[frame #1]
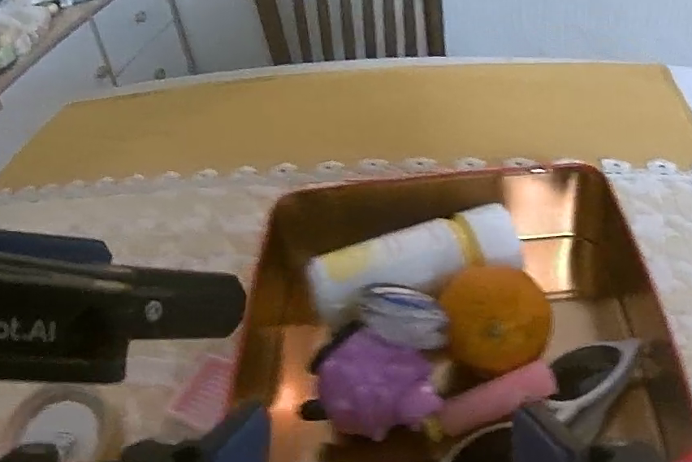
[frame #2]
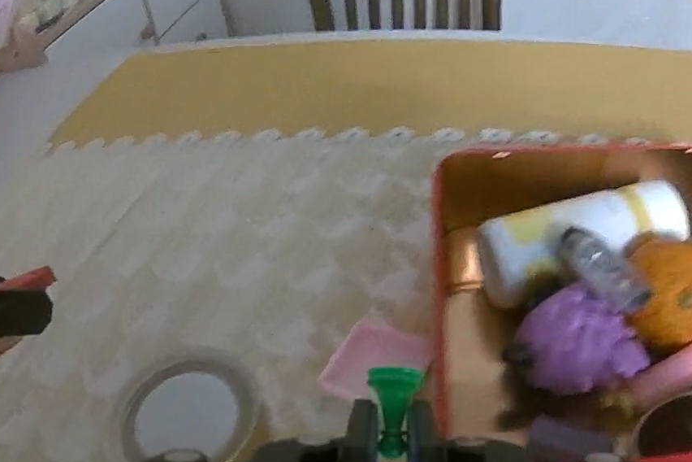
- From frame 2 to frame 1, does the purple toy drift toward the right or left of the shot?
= left
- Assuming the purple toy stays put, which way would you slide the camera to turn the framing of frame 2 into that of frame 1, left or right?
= right
